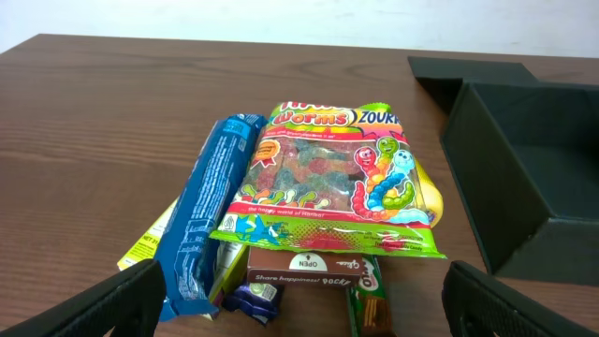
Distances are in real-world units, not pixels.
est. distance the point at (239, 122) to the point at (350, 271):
161mm
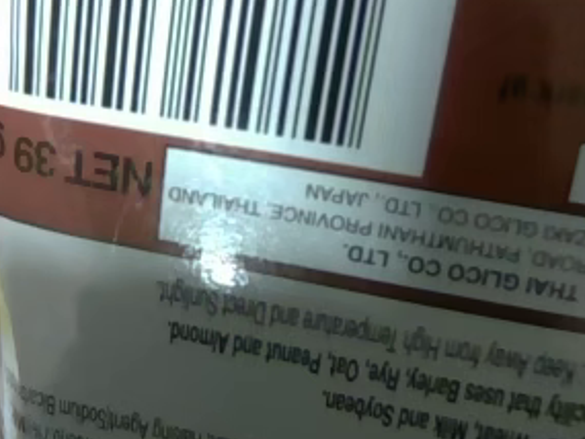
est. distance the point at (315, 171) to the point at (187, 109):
11mm
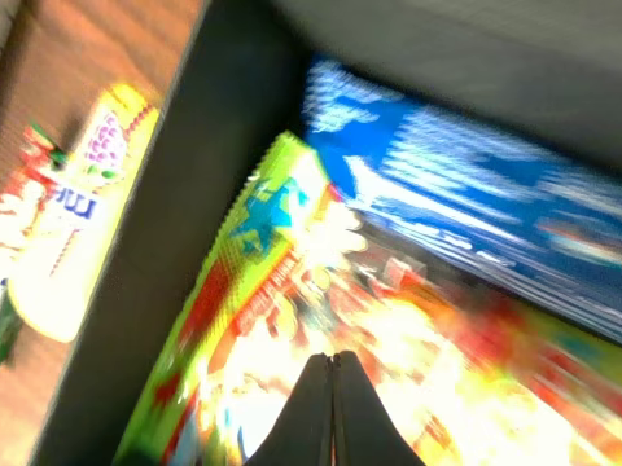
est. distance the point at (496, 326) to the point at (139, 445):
142mm
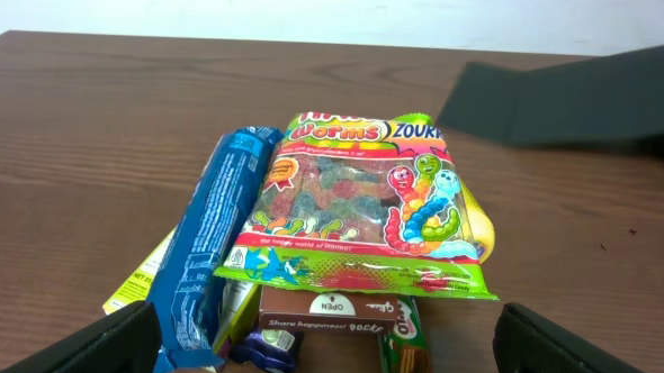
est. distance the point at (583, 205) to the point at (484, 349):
184mm
